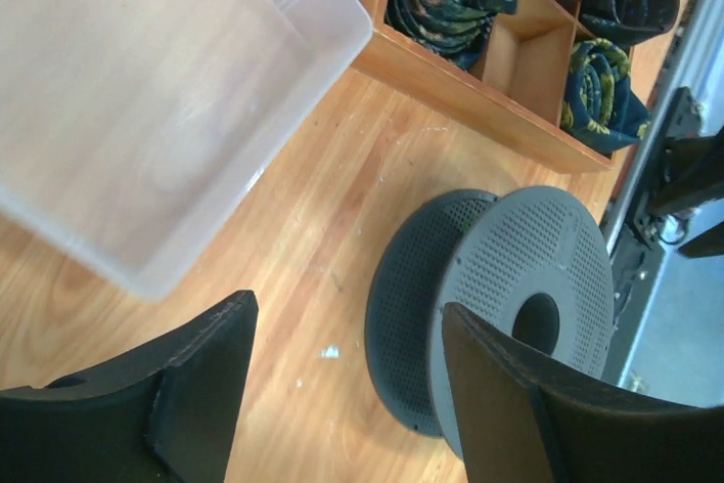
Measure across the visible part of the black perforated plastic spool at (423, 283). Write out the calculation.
Real span ≈ 16.6 cm
Endpoints: (393, 415), (444, 195)
Apparent span = √((444 − 393)² + (415 − 195)²) = 226 px
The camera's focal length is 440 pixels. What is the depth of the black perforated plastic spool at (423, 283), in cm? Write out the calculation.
Depth = focal length × real span / apparent span = 440 × 16.6 / 226 = 32.3 cm
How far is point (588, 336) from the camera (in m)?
0.337
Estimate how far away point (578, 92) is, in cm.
31.8
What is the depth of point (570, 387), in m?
0.075
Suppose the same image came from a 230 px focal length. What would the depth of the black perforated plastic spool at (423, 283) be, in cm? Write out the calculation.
Depth = focal length × real span / apparent span = 230 × 16.6 / 226 = 16.9 cm
